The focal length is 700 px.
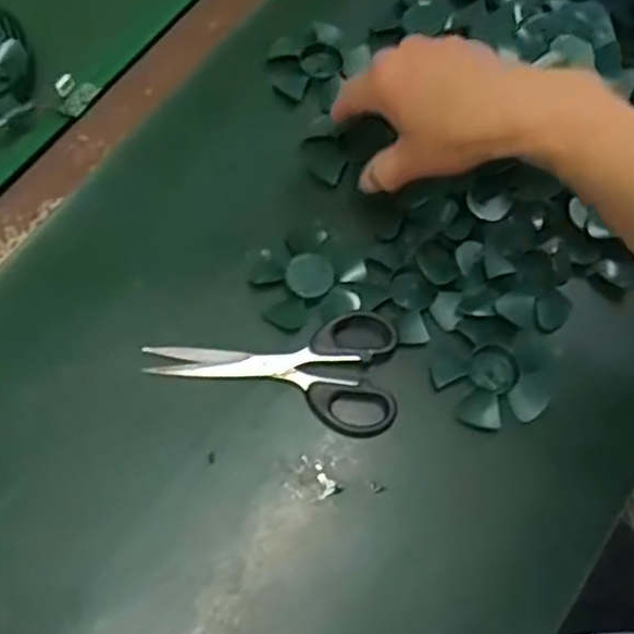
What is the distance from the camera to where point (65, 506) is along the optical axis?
1.291ft

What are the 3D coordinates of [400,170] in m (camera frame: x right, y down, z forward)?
(0.049, -0.085, 0.427)

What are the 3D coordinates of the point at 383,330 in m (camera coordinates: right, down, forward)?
(0.041, 0.009, 0.445)

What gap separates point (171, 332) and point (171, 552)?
5.40 inches

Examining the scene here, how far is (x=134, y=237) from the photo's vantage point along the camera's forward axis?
18.04 inches

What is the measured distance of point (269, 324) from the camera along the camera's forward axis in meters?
0.453

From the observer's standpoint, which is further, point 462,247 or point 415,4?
point 415,4

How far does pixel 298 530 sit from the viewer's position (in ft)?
1.309

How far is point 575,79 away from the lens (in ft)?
1.198

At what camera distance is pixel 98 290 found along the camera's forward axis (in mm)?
445

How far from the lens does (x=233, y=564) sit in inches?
15.22

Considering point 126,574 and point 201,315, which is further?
point 201,315

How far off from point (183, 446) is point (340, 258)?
0.163m

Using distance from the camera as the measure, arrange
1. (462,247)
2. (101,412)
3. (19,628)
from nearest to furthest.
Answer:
(19,628)
(101,412)
(462,247)

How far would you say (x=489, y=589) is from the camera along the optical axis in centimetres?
39.3

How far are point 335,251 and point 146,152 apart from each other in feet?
0.471

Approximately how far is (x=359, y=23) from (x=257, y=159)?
15.4cm

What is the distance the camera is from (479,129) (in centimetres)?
37.2

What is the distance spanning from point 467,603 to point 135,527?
0.193 meters

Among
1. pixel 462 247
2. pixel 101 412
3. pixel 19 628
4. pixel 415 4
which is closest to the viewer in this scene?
pixel 19 628

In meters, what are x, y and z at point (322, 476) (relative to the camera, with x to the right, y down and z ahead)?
(0.003, 0.095, 0.411)

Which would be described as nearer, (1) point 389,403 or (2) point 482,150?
(2) point 482,150

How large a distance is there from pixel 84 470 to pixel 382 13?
1.333 feet
